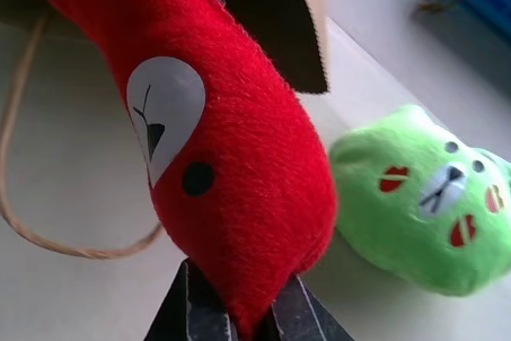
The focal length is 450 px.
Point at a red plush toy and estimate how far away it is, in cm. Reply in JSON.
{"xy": [244, 195], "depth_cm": 7.3}
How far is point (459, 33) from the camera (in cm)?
30.7
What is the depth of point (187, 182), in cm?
7.9
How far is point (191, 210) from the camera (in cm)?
7.6
